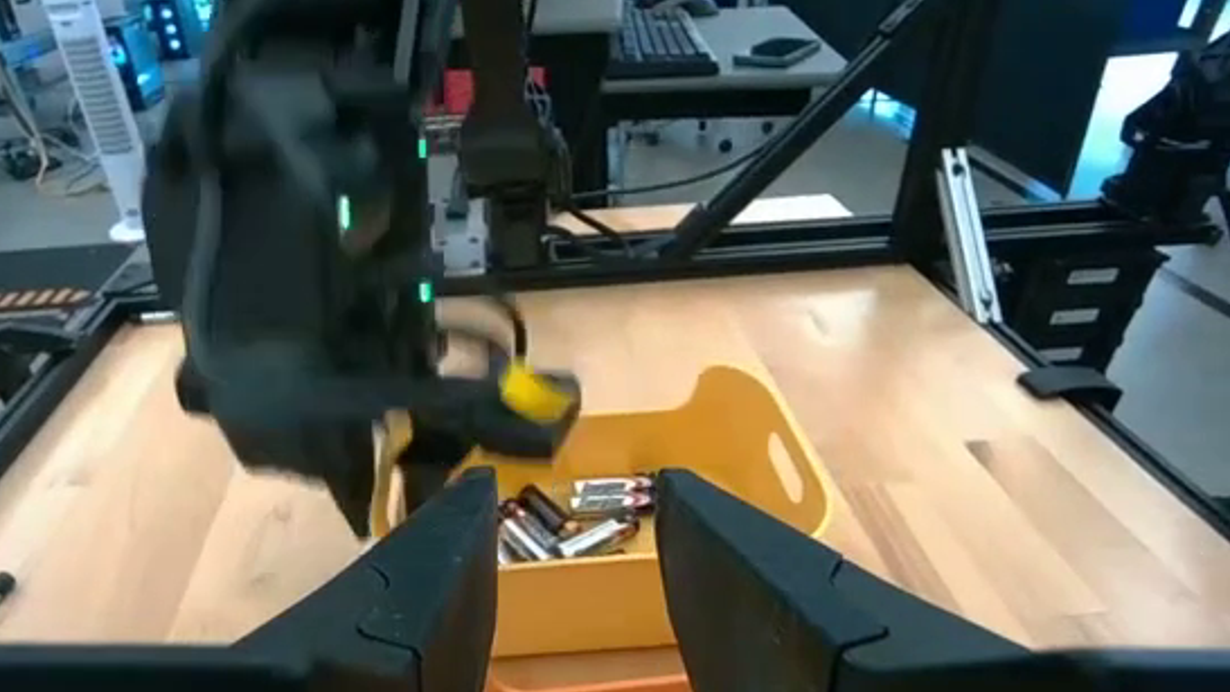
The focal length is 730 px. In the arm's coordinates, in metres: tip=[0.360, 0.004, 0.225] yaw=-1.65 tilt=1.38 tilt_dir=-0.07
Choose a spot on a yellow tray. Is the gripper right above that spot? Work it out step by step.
Yellow tray: at (584, 605)
Where the gripper would land: below the picture
Gap right in the picture ~ 0.004 m
Gap up in the picture ~ 0.133 m
Picture right, in the arm's axes = (cos(yaw), sin(yaw)) = (cos(-1.65), sin(-1.65)) = (-0.079, -0.997)
Picture up, in the arm's axes = (-sin(yaw), cos(yaw)) = (0.997, -0.079)
Move = gap right * picture right + gap up * picture up = 0.004 * (-0.079, -0.997) + 0.133 * (0.997, -0.079) = (0.132, -0.014) m
Target = tip + move = (0.360, 0.004) + (0.132, -0.014) = (0.492, -0.010) m
Length of the move = sqrt(0.132**2 + (-0.014)**2) = 0.133 m
Lined up (within 0.02 m)? 0.133 >= 0.02, so no
